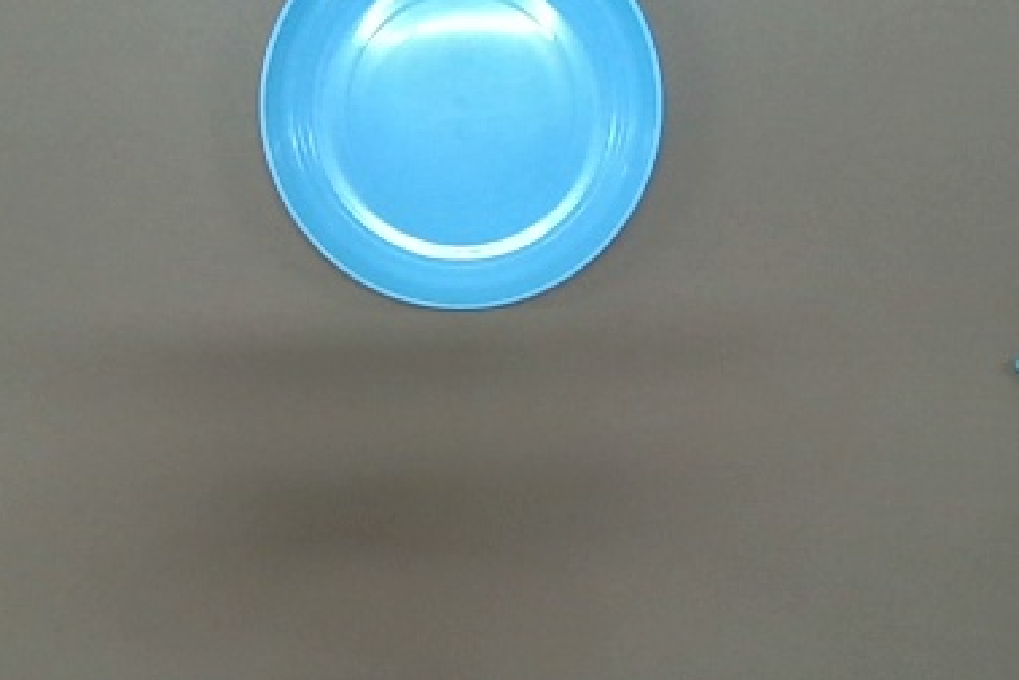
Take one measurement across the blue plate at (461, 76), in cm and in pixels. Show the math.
True size ≈ 19.6 cm
Edges: (262, 103), (660, 103)
Apparent size = 660 - 262 = 398 px
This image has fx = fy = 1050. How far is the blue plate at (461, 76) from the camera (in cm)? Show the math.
Depth = focal length · true size / apparent size = 1050 · 19.6 / 398 = 51.7 cm
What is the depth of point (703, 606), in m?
0.595
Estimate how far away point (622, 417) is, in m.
0.571
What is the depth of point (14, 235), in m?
0.552
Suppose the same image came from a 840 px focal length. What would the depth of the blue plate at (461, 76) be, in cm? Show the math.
Depth = focal length · true size / apparent size = 840 · 19.6 / 398 = 41.4 cm
